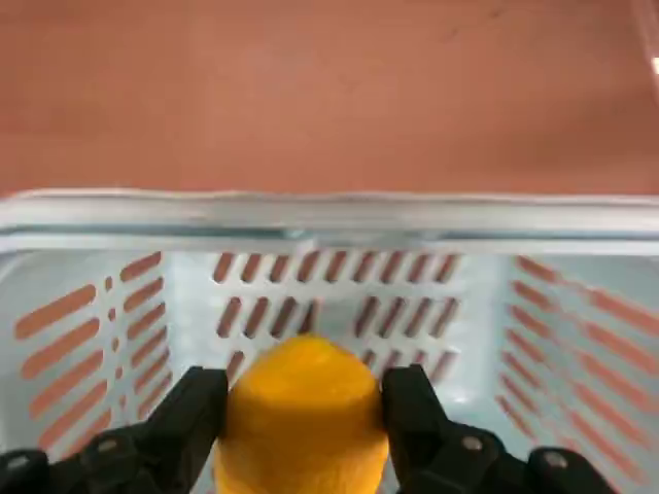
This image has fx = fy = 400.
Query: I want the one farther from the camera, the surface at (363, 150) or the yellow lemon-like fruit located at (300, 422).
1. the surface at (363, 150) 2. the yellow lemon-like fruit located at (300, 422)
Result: 1.
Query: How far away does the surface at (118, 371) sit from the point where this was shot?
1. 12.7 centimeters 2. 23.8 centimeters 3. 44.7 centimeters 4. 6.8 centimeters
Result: 2.
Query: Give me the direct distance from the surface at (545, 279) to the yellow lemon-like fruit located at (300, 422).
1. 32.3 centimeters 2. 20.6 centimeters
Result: 2.
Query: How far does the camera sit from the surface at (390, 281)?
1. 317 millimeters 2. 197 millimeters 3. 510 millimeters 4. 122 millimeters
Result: 1.
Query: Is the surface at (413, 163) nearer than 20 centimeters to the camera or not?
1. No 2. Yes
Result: 1.
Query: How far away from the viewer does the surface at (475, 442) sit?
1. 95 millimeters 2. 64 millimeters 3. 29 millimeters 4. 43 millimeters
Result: 1.
